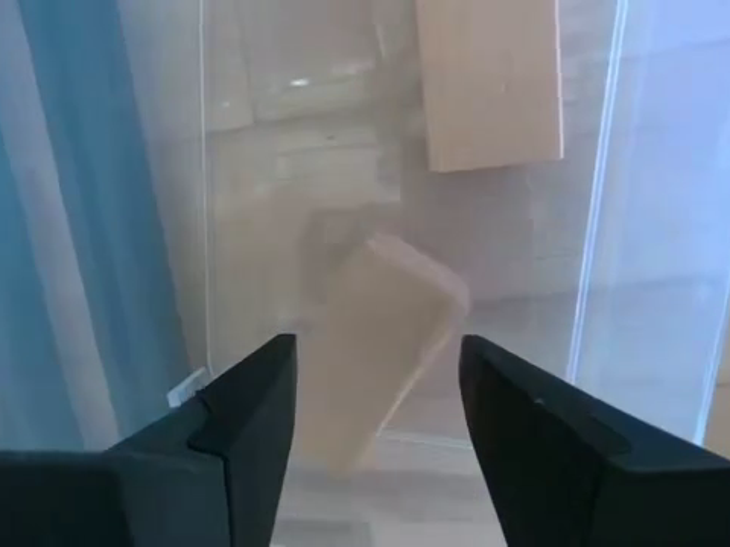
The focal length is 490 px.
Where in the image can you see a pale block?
[371, 353]

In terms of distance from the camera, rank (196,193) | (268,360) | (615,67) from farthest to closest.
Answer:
(196,193) → (615,67) → (268,360)

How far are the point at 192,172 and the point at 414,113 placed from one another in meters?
0.077

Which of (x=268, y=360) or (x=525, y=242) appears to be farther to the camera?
(x=525, y=242)

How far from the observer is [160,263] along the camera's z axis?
17.0 centimetres

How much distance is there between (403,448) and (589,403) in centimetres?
10.6

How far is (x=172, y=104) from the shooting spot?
16.4cm

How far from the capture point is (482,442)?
0.094m

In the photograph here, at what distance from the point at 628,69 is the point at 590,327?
7.6 centimetres

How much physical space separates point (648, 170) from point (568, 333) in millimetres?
53

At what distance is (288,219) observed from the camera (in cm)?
16.5

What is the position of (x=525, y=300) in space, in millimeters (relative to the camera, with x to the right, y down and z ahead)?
(50, 8, 159)

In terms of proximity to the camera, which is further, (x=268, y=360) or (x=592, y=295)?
(x=592, y=295)

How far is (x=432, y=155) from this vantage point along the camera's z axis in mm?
130

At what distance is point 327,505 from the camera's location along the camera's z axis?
17.9 cm

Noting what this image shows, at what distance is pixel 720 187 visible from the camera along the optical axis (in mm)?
147

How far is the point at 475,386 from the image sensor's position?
97mm

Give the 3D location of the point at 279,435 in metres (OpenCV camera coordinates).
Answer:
(-0.016, 0.029, 0.088)
